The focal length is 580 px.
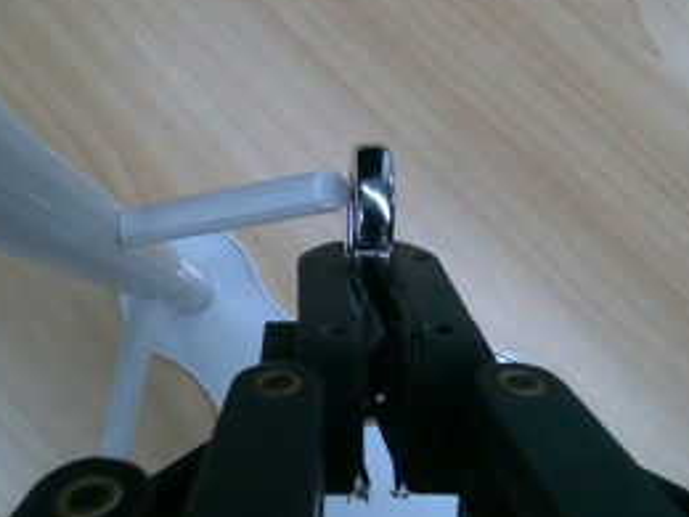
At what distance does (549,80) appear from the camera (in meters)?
0.28

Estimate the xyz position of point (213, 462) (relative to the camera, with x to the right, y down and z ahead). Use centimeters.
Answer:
(-1.3, 2.1, 5.8)

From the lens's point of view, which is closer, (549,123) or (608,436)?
(608,436)

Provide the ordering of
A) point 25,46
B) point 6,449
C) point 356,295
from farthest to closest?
point 25,46, point 6,449, point 356,295

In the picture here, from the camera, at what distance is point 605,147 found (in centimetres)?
27.5

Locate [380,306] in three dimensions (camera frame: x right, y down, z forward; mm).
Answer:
(6, 9, 103)

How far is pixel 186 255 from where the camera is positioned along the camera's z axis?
0.805ft

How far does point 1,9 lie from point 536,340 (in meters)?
0.30

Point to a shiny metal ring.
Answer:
(372, 200)

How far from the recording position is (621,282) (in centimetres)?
26.6

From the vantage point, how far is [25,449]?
0.24 meters

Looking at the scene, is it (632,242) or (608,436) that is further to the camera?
(632,242)

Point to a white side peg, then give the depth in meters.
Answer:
(231, 208), 0.102 meters

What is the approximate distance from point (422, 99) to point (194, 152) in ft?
0.36

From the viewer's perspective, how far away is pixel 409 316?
85 mm

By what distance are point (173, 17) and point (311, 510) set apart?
0.27 m

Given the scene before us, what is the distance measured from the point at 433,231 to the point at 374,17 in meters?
0.11

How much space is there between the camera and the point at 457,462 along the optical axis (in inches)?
3.17

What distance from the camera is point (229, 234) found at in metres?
0.25
